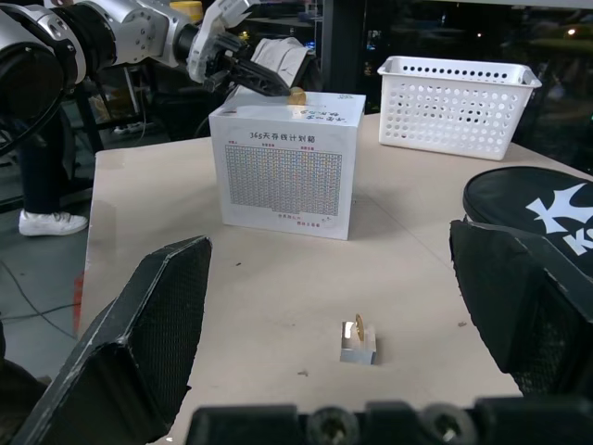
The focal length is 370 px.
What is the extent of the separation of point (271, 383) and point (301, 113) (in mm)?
276

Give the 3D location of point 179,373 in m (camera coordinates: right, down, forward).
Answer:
(-0.023, 0.032, 0.075)

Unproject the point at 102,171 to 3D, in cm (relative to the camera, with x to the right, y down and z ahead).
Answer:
(-31.0, -8.1, 59.2)

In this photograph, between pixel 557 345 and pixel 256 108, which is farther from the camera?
pixel 256 108

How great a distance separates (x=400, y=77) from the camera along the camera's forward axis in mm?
598

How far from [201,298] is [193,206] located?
0.440m

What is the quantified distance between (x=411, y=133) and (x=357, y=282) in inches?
14.20

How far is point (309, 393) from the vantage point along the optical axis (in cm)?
28.3

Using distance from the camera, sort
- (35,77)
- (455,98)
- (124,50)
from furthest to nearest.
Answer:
(455,98), (124,50), (35,77)

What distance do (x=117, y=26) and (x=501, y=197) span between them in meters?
0.494

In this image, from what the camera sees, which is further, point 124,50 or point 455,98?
point 455,98

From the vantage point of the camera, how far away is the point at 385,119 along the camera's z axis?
0.647 meters

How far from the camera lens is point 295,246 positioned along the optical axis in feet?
1.454

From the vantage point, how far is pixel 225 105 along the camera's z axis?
0.434m

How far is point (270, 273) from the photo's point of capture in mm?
404

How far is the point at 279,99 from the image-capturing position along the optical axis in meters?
0.451

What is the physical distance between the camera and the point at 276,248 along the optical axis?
440 mm
